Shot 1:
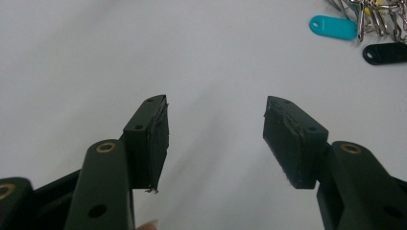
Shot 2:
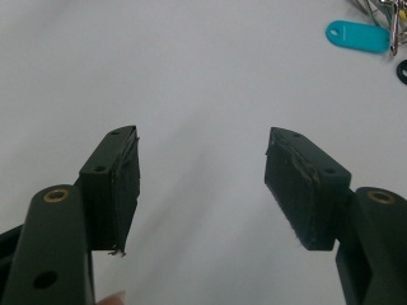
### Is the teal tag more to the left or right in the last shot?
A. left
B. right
B

